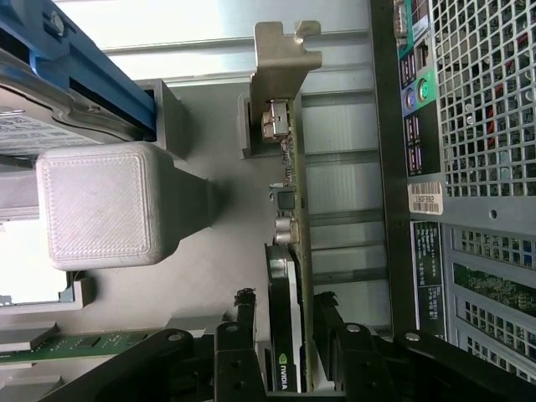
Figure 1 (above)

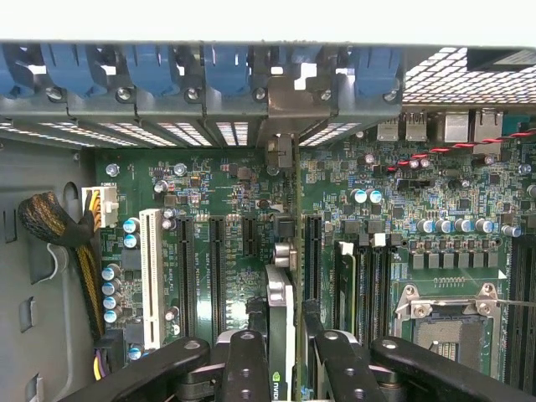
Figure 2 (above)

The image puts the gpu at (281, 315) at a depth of 14 cm.
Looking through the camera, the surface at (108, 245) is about 21 cm away.
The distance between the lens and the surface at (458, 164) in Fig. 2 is 22 cm.
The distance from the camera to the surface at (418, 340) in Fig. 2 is 22 cm.
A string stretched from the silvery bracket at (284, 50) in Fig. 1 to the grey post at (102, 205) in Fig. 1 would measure 6 cm.
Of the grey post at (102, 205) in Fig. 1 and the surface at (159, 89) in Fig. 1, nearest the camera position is the grey post at (102, 205) in Fig. 1.
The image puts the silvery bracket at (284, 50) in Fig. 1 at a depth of 9 cm.
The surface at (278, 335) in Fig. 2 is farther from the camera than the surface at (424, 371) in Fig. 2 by 6 cm.
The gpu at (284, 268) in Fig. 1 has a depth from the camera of 14 cm.
